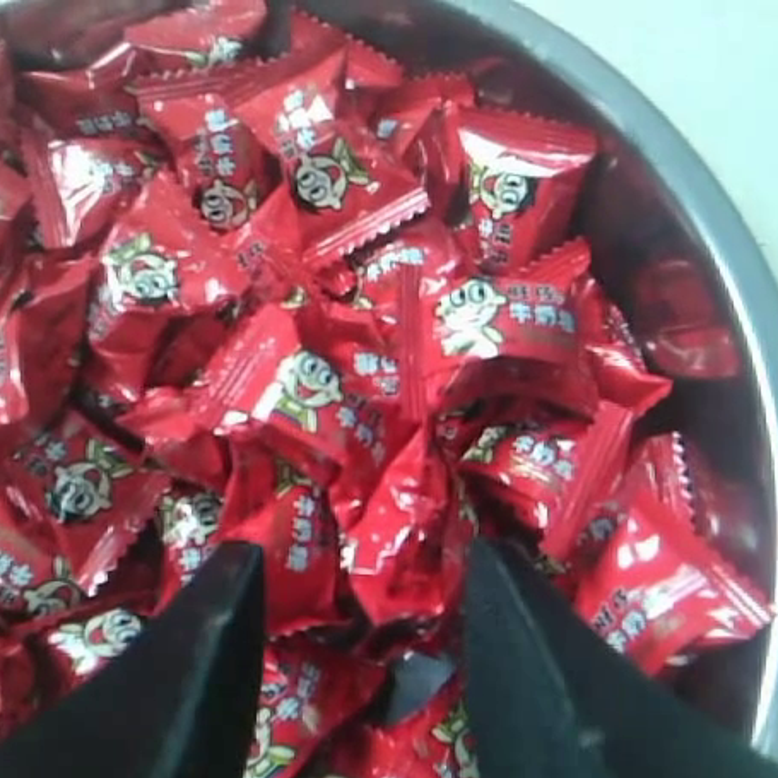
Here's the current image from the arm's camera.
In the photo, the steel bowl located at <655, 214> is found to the right of the gripper.
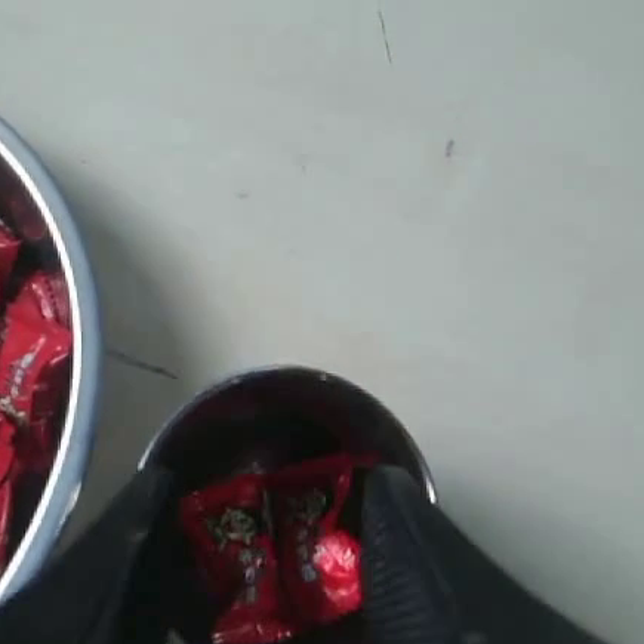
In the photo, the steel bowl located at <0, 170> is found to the left of the gripper.
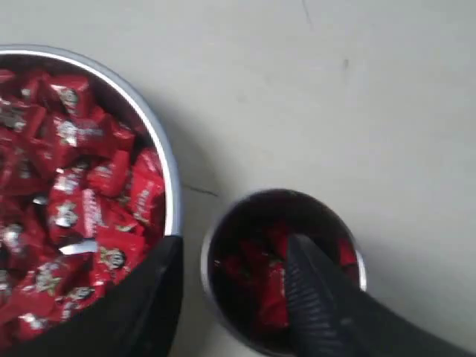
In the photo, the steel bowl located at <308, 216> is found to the right of the gripper.
